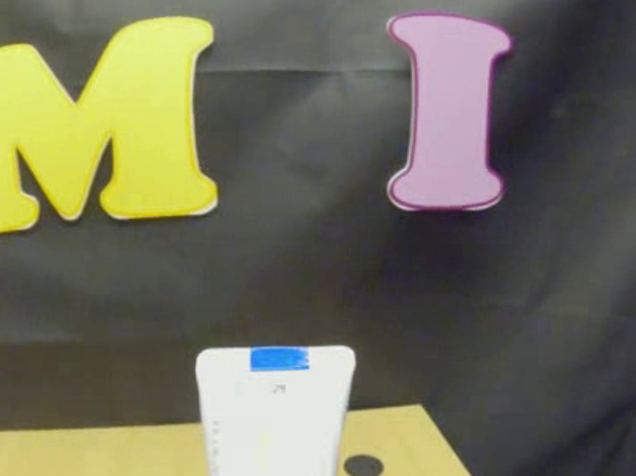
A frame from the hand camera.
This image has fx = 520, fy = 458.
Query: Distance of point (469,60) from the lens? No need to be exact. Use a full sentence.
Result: Point (469,60) is at a depth of 640 mm.
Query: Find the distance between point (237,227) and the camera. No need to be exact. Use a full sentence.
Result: From where the picture was taken, point (237,227) is about 658 mm away.
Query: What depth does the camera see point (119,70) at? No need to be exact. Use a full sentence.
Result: The image puts point (119,70) at a depth of 613 mm.
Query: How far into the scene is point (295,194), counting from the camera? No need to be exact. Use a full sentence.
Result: The distance between the lens and point (295,194) is 660 mm.
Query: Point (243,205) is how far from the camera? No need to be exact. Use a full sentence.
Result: The depth of point (243,205) is 655 mm.
